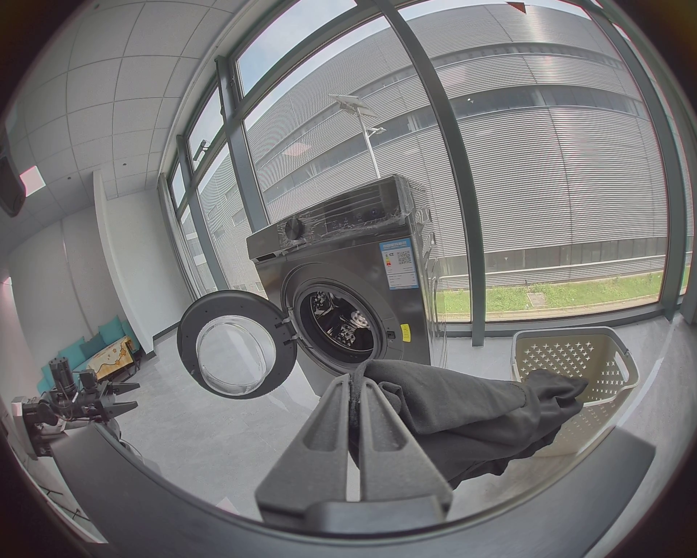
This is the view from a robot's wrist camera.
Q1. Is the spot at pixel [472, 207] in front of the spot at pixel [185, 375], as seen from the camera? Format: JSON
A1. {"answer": true}

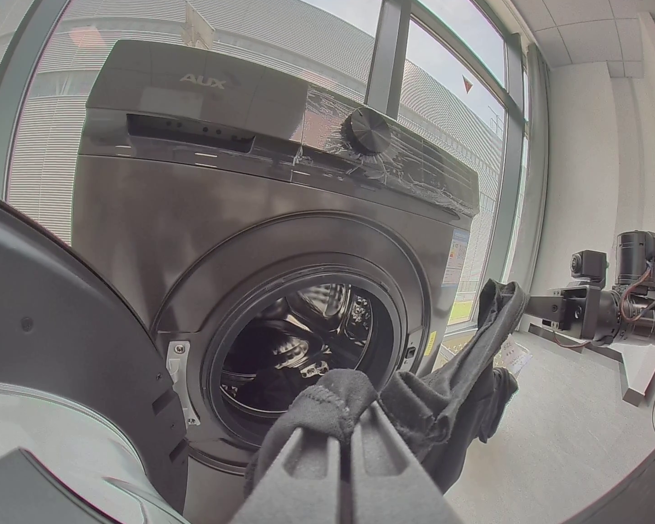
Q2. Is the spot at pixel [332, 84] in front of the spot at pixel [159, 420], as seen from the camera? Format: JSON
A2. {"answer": false}

